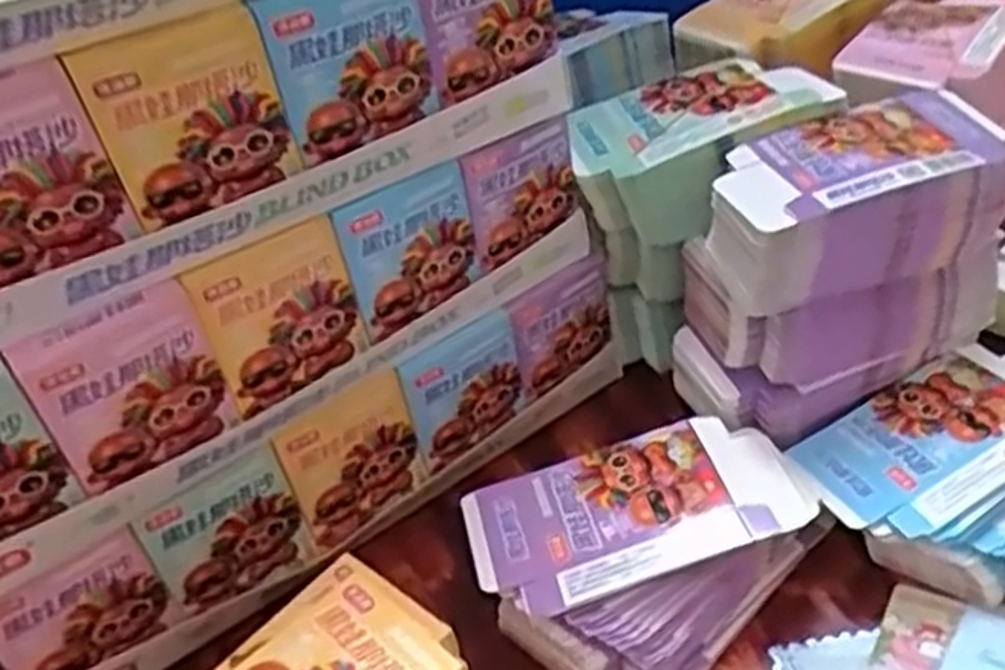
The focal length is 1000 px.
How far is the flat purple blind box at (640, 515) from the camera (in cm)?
46.9
